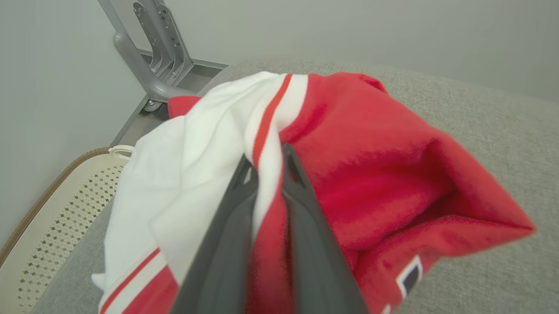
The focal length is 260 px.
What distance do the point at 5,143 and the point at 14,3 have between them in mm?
190

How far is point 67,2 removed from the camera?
1.085 feet

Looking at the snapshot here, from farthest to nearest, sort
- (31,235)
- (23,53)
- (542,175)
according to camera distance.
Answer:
(31,235), (23,53), (542,175)

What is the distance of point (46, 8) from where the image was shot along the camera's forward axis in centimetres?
30.8

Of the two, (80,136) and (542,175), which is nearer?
(542,175)

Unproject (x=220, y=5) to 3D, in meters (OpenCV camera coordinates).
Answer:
(-0.113, -0.294, 0.460)

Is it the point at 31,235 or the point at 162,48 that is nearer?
the point at 31,235

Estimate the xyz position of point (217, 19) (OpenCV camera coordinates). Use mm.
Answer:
(-125, -282, 488)

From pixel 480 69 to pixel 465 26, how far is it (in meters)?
0.091

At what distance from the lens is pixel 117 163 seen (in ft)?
1.593

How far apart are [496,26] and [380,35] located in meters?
0.163

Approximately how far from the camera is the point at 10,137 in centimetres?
31.8

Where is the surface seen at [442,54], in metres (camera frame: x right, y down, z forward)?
(0.277, -0.175, 0.431)

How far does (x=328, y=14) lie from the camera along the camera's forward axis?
0.425 metres

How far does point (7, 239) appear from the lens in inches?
14.00

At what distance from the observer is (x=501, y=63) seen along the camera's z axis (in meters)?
0.415

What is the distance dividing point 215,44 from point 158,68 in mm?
153

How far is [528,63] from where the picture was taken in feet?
1.316

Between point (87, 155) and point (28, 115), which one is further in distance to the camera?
point (87, 155)

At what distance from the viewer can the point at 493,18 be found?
1.192 feet

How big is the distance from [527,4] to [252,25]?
42.5 cm

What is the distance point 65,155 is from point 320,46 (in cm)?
50.5

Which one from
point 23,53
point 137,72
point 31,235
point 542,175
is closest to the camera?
point 542,175
